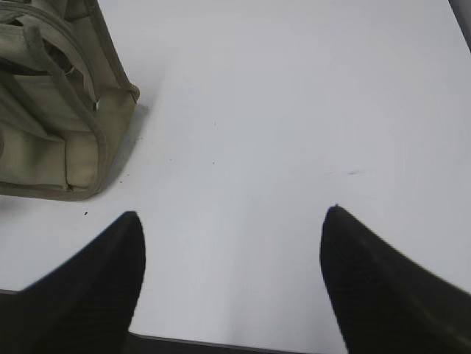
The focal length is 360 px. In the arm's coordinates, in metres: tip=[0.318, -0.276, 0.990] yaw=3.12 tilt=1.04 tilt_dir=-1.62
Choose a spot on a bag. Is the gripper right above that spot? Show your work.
Bag: pixel (69, 97)
Spot straight below the gripper: (218, 346)
Offset right in the image ≈ -0.126 m
Offset up in the image ≈ 0.170 m
Image right, in the arm's axes = (cos(yaw), sin(yaw)) = (cos(3.12), sin(3.12)) = (-1.000, 0.022)
Image up, in the arm's axes = (-sin(yaw), cos(yaw)) = (-0.022, -1.000)
Move = offset right × image right + offset up × image up = -0.126 × (-1.000, 0.022) + 0.170 × (-0.022, -1.000) = (0.122, -0.173) m
New position = tip + move = (0.318, -0.276) + (0.122, -0.173) = (0.440, -0.449) m
Length of the move = √(0.122² + (-0.173)²) = 0.212 m
Lined up (within 0.02 m)? 0.212 ≥ 0.02, so no
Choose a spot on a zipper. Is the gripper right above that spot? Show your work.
Zipper: pixel (54, 22)
Spot straight below the gripper: (218, 346)
Offset right in the image ≈ -0.130 m
Offset up in the image ≈ 0.204 m
Image right, in the arm's axes = (cos(yaw), sin(yaw)) = (cos(3.12), sin(3.12)) = (-1.000, 0.022)
Image up, in the arm's axes = (-sin(yaw), cos(yaw)) = (-0.022, -1.000)
Move = offset right × image right + offset up × image up = -0.130 × (-1.000, 0.022) + 0.204 × (-0.022, -1.000) = (0.126, -0.207) m
New position = tip + move = (0.318, -0.276) + (0.126, -0.207) = (0.444, -0.483) m
Length of the move = √(0.126² + (-0.207)²) = 0.242 m
Lined up (within 0.02 m)? 0.242 ≥ 0.02, so no
